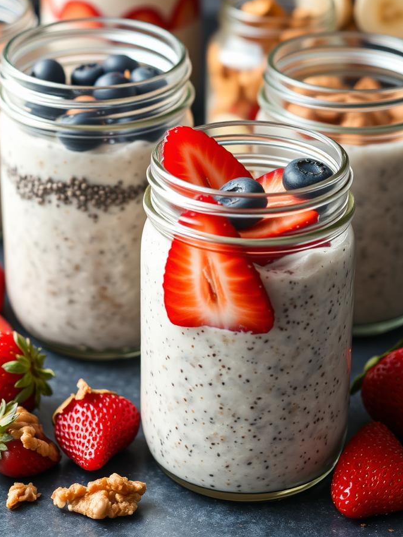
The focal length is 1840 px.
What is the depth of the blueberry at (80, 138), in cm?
82.4
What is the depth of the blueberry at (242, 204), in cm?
74.2
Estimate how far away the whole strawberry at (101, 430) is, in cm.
78.9
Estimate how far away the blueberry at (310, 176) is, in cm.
75.8
